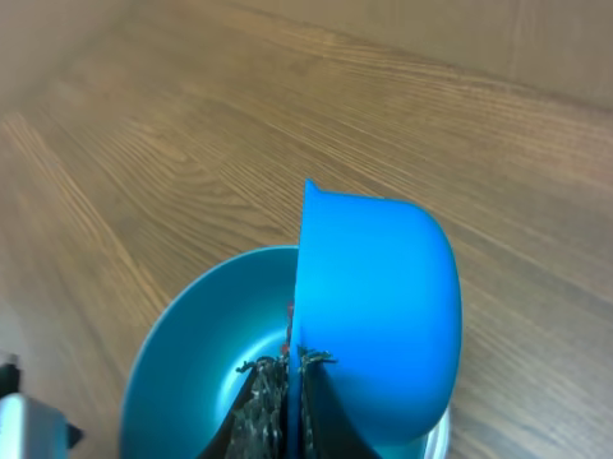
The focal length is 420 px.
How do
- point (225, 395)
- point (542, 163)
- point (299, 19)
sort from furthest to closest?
point (299, 19)
point (542, 163)
point (225, 395)

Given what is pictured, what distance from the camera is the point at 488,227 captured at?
0.33 m

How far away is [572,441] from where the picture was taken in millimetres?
241

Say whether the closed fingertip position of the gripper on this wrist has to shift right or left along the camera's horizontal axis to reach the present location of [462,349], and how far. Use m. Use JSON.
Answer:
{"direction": "right", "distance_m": 0.109}

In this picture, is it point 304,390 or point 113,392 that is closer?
point 304,390

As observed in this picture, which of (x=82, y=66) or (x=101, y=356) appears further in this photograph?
(x=82, y=66)

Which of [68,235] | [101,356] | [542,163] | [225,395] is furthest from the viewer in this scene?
[68,235]

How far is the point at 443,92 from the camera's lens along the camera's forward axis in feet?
1.39

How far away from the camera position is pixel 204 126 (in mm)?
522

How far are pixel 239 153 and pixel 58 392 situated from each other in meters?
0.30

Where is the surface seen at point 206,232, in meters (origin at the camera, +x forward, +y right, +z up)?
(0.422, -0.102, -0.003)

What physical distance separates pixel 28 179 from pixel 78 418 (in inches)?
15.63

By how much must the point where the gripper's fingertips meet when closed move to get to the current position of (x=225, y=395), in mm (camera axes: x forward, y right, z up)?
(188, -54, -80)

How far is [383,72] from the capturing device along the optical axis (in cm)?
47.2

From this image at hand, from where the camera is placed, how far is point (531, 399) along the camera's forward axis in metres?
0.26

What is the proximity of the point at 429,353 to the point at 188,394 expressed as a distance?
0.21 m

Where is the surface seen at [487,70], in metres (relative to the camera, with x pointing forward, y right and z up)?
(0.413, 0.180, 0.158)

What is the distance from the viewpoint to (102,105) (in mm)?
645

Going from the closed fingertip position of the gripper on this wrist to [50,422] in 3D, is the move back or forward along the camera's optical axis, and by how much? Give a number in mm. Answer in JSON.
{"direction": "forward", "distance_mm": 57}

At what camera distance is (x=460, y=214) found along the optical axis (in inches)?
13.52

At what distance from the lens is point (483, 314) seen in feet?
0.97

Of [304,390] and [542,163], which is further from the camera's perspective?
[542,163]

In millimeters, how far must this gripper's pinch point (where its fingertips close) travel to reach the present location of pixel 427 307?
34

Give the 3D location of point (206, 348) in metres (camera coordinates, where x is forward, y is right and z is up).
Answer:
(0.278, -0.068, -0.081)

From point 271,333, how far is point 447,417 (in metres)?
0.12

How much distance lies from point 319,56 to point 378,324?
1.627 feet

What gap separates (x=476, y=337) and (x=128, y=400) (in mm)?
227
